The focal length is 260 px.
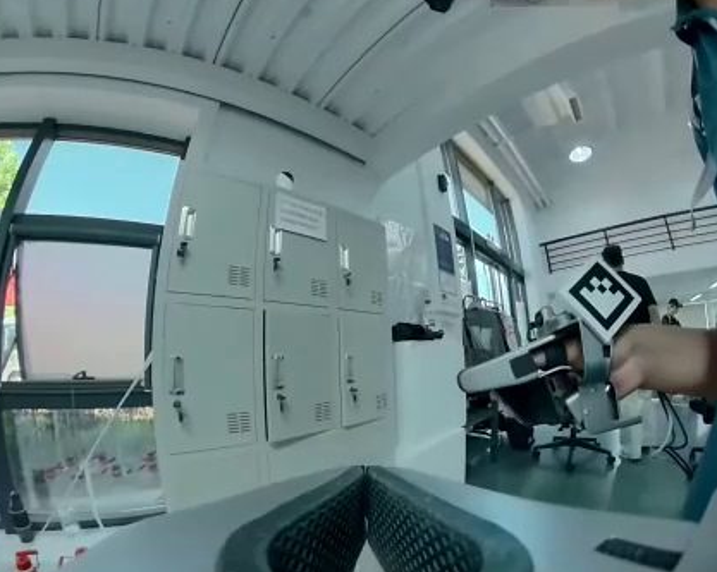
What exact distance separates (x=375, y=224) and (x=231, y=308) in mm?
822

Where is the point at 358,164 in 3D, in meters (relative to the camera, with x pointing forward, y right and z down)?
(2.137, -0.001, -1.019)

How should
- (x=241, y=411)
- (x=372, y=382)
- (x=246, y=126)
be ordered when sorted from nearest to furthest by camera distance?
1. (x=241, y=411)
2. (x=372, y=382)
3. (x=246, y=126)

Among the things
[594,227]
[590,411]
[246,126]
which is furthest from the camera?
[594,227]

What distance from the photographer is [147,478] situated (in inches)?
43.08

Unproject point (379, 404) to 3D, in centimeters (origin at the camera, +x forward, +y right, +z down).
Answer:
(103.8, 9.0, 51.0)

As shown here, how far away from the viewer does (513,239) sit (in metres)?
5.607

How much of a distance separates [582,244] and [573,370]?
7.412m

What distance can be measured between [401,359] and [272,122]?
1.768 metres

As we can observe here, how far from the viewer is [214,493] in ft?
1.814

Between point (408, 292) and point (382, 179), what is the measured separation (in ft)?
4.333

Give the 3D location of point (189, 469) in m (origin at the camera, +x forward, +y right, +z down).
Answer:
(0.543, -0.490, 0.500)

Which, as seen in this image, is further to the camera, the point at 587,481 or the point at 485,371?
the point at 587,481

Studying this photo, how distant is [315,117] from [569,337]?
83.70 inches

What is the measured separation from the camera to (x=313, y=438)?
32.03 inches

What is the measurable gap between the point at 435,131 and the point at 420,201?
856 millimetres

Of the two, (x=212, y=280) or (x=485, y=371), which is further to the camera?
(x=212, y=280)

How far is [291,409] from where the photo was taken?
0.791 metres

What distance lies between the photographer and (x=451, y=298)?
101.27 inches

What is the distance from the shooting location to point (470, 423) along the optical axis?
1631mm

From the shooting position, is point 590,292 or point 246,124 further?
point 246,124

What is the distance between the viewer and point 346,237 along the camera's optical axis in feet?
3.818

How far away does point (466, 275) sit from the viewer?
3.494 metres
